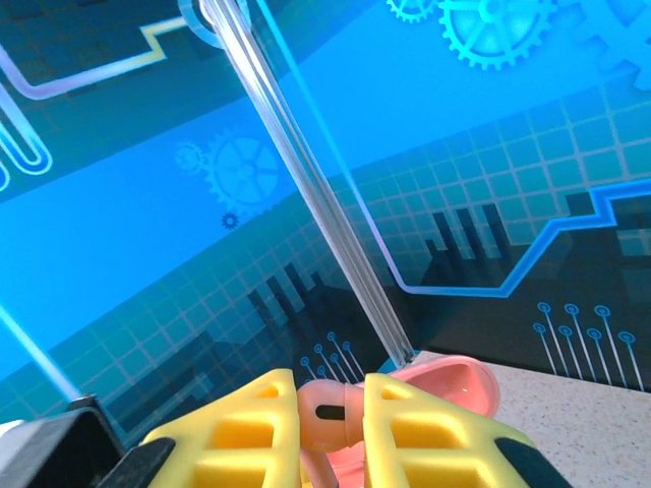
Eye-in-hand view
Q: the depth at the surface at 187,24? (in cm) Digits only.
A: 65.2
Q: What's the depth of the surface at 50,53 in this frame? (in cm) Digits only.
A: 53.9
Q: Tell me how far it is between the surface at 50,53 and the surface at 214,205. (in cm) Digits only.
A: 30.1
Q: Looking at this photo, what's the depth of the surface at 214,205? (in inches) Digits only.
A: 26.2
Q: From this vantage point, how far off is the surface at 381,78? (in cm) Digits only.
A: 56.1
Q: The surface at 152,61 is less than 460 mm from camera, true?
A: no
